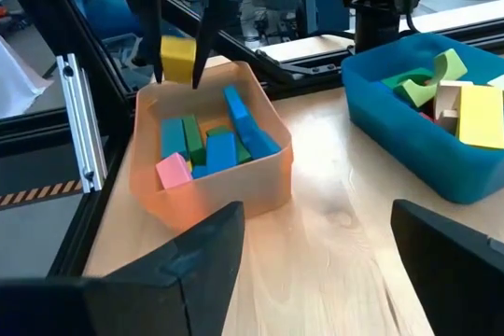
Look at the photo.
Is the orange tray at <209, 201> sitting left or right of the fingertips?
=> Left.
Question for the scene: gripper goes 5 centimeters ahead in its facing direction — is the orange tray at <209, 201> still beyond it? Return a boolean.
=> True
